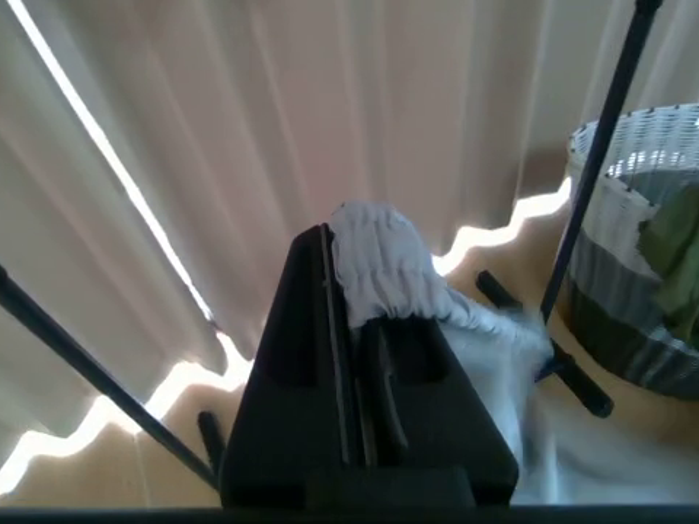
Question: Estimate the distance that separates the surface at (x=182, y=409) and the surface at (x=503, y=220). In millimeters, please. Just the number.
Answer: 918

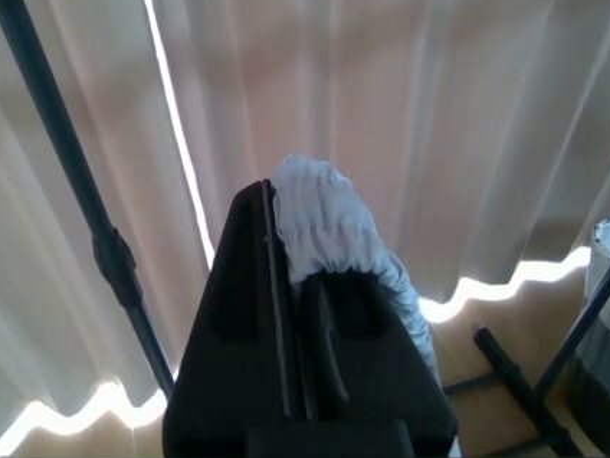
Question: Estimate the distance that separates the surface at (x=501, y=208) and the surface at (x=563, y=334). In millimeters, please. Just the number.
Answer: 423

